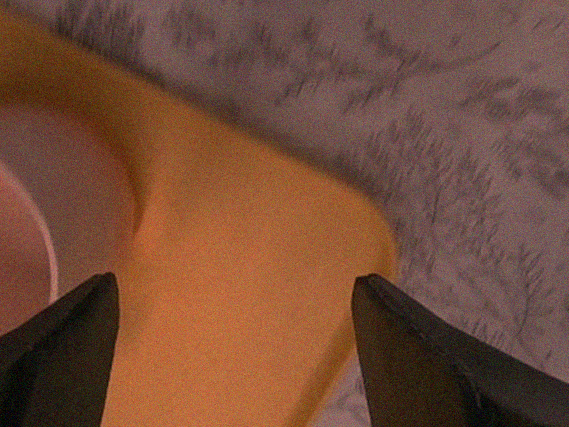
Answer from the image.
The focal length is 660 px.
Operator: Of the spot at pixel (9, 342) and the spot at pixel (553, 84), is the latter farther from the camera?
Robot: yes
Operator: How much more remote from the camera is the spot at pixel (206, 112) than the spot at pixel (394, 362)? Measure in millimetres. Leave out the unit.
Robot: 151
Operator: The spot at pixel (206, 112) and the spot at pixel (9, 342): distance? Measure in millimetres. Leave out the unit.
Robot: 179
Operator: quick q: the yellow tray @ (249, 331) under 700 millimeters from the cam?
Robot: yes
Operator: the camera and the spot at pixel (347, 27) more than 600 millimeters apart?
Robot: no
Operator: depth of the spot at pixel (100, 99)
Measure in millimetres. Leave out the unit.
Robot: 268
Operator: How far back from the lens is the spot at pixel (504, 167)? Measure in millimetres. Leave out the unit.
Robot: 262
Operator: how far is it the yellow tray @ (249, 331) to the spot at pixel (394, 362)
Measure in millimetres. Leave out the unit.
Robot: 179
